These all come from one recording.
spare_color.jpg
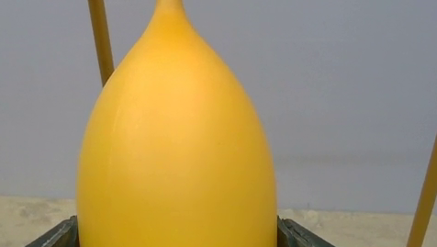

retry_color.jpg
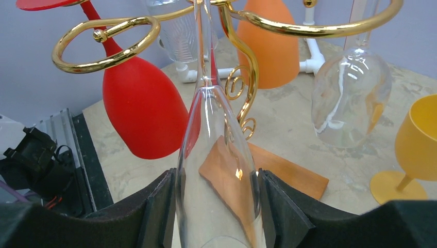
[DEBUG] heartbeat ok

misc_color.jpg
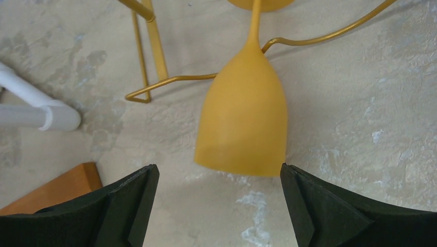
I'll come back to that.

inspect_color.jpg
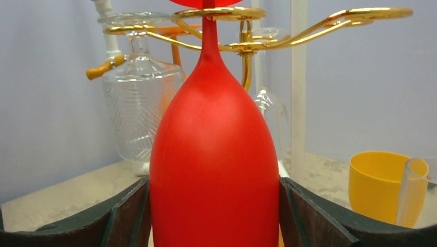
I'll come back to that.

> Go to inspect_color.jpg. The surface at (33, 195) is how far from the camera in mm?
Around 613 mm.
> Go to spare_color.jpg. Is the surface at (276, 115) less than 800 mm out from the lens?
Yes.
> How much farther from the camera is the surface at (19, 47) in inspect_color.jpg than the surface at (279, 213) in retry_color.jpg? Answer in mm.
496 mm.
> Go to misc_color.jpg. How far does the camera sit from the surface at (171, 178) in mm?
Around 273 mm.
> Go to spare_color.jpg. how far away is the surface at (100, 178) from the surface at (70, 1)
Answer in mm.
Around 429 mm.
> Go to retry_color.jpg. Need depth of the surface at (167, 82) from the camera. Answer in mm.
Around 235 mm.
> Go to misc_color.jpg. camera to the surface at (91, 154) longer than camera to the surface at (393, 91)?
Yes.
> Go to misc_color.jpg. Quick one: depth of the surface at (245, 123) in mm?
Around 170 mm.
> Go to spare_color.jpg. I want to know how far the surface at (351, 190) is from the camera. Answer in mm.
Around 550 mm.
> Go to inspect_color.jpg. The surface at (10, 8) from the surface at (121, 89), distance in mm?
Around 594 mm.
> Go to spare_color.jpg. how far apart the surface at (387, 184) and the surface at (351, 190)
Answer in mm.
Around 46 mm.
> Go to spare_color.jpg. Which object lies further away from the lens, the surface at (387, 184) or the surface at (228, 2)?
The surface at (387, 184).
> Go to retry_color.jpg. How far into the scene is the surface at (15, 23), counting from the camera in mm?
Around 510 mm.
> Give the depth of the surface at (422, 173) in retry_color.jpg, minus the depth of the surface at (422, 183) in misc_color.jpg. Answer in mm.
65 mm.
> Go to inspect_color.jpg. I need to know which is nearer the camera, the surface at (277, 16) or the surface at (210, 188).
The surface at (210, 188).
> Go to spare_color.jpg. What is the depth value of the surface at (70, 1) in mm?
Around 481 mm.
